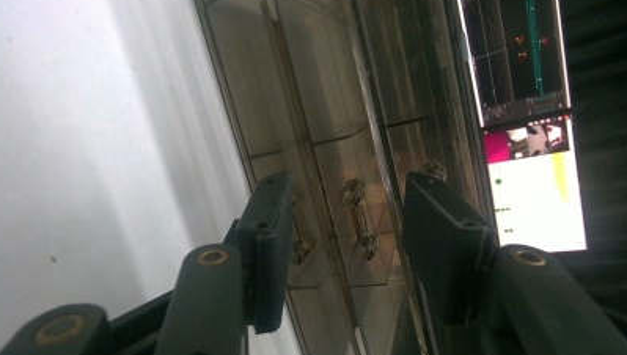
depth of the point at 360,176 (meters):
0.147
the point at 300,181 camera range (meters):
0.156
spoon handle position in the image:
Not visible
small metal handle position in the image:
355,217
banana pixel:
Not in the image
